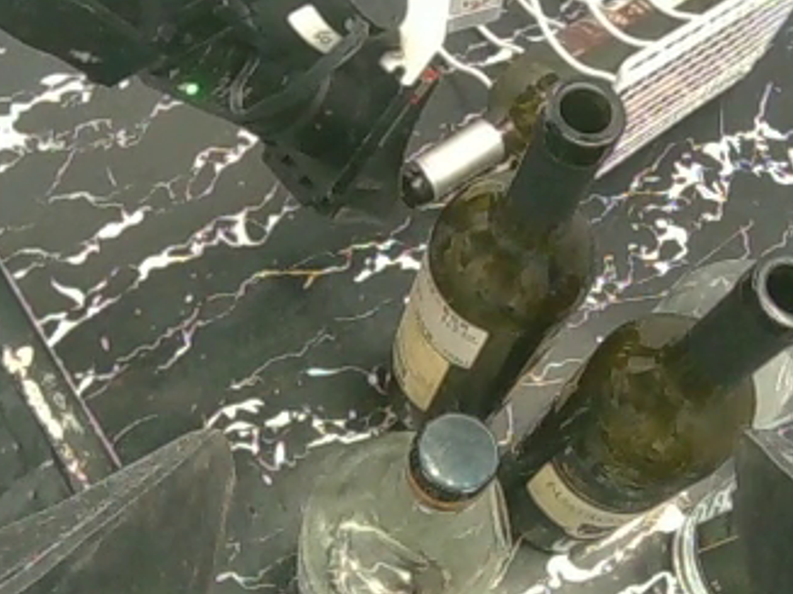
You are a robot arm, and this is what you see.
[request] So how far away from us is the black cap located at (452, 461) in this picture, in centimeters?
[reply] Around 30.3 cm
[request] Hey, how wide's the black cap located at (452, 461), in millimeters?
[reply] Around 29 mm
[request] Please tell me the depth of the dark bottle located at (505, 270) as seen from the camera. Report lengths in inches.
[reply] Around 15.3 in
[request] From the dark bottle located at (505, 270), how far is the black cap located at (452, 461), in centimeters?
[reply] Around 10.9 cm
